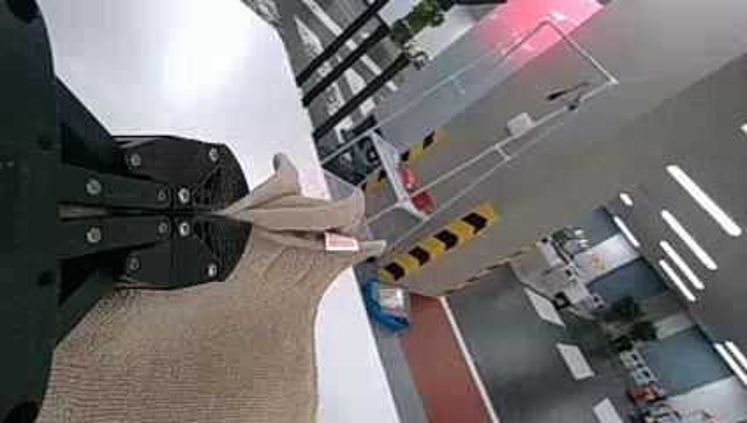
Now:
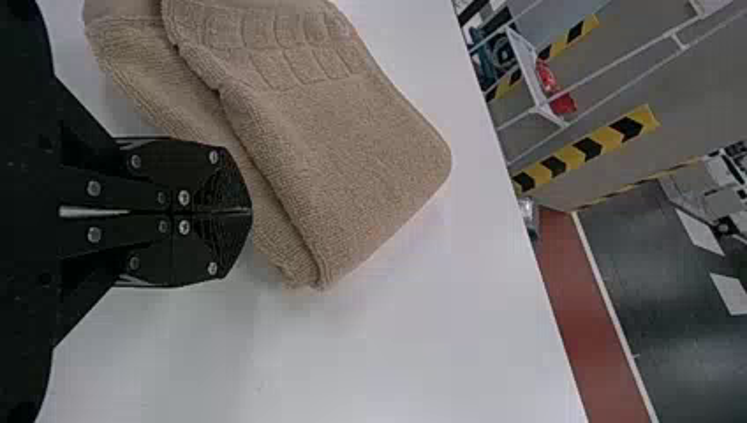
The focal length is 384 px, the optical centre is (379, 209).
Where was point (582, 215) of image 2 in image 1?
[451, 299]
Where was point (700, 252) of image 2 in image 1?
[546, 325]
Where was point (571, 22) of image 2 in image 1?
[424, 131]
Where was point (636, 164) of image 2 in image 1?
[486, 252]
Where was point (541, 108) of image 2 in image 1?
[404, 203]
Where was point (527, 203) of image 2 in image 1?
[398, 291]
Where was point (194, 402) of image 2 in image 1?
out of view
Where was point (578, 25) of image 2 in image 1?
[430, 135]
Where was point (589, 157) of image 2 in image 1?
[448, 247]
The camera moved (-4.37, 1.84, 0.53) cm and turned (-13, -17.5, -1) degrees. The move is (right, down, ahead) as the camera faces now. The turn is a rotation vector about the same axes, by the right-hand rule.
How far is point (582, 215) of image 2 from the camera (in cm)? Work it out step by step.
In image 1: (451, 299)
Lens distortion: small
With the camera's turn undone = (451, 299) rotated by (13, 17.5, 1) degrees = (579, 217)
Shift in x = 579 - 582 = -3 px, too small to triangulate
Depth by eye: about 298.7 cm
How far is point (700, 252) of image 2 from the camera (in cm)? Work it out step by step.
In image 1: (546, 325)
Lens distortion: small
With the camera's turn undone = (546, 325) rotated by (13, 17.5, 1) degrees = (698, 252)
Shift in x = 698 - 700 = -2 px, too small to triangulate
Depth by eye: about 519.2 cm
